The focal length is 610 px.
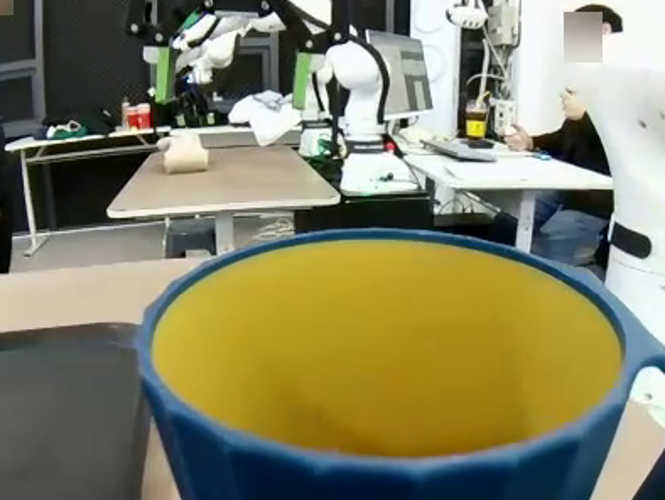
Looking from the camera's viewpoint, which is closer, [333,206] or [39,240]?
[333,206]

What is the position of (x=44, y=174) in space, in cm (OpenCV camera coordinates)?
(-207.9, -57.1, 406.9)

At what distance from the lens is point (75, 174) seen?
4.105m

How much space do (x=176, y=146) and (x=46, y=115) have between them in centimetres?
285.3

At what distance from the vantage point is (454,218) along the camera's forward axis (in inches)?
113.64

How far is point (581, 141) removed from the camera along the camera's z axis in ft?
7.273

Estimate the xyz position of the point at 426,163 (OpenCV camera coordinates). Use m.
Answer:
(0.309, -0.293, 2.009)

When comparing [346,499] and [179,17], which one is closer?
[346,499]

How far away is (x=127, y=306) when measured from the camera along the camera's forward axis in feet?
1.819

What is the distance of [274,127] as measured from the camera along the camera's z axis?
340.9 cm

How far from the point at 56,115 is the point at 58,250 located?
1097mm

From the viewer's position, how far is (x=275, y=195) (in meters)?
1.636

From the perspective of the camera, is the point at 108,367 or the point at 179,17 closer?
the point at 179,17

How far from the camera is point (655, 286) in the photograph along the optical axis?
56.8 cm

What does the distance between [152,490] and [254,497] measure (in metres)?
0.264

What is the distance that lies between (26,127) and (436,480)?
479.9 centimetres

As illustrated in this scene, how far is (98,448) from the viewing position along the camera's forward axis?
0.327 meters
